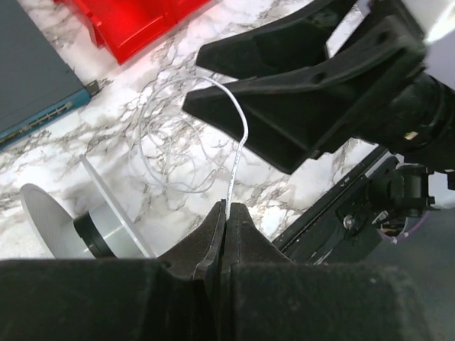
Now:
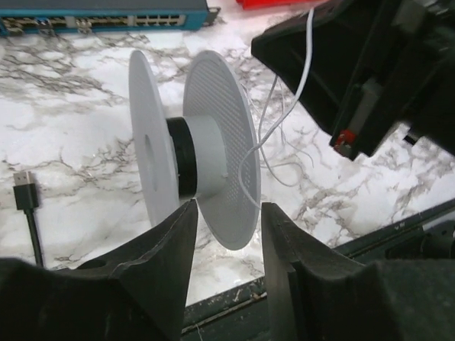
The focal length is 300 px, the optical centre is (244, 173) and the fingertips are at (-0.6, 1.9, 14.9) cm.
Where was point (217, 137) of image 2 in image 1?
[115, 219]
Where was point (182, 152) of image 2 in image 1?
[93, 244]
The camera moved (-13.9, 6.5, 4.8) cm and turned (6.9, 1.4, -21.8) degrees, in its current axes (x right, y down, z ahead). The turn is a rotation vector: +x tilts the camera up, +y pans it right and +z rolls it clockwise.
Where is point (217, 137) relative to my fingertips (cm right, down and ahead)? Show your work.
Match in image 1: (115, 219)
Lens distortion: small
Corrected for the turn = (115, 219) rotated by (-6.9, -1.4, 21.8) degrees = (89, 202)
Parallax in x = 89 - 217 = -128 px
Pixels from centre = 89 - 244 = -155 px
Depth = (focal length × move right - pixels from centre × move ahead) / parallax = (300 × (-13.9) - (-155) × 4.8) / (-128) = (-4170 - (-744)) / (-128) = -3426 / (-128) = 26.8 cm
Right of the camera = (x - centre x) × depth / focal length = (217 - 244) × 26.8 / 300 = -2.4 cm
Down from the camera = (y - centre y) × depth / focal length = (137 - 173) × 26.8 / 300 = -3.2 cm
From the fingertips = (right, down, depth) - fingertips = (-2.4, -3.2, 26.8) - (-0.6, 1.9, 14.9) = (-1.8, -5.1, 11.9) cm
Between the fingers? no
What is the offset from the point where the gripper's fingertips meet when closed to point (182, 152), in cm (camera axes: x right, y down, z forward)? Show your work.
Match in image 1: (93, 244)
Lens distortion: small
Corrected for the turn = (93, 244) rotated by (-6.9, -1.4, 21.8) degrees = (57, 218)
Parallax in x = 57 - 182 = -125 px
Pixels from centre = 57 - 244 = -187 px
Depth = (focal length × move right - pixels from centre × move ahead) / parallax = (300 × (-13.9) - (-187) × 4.8) / (-125) = (-4170 - (-897.6)) / (-125) = -3272.4 / (-125) = 26.2 cm
Right of the camera = (x - centre x) × depth / focal length = (182 - 244) × 26.2 / 300 = -5.4 cm
Down from the camera = (y - centre y) × depth / focal length = (152 - 173) × 26.2 / 300 = -1.8 cm
From the fingertips = (right, down, depth) - fingertips = (-5.4, -1.8, 26.2) - (-0.6, 1.9, 14.9) = (-4.8, -3.7, 11.3) cm
Between the fingers? no
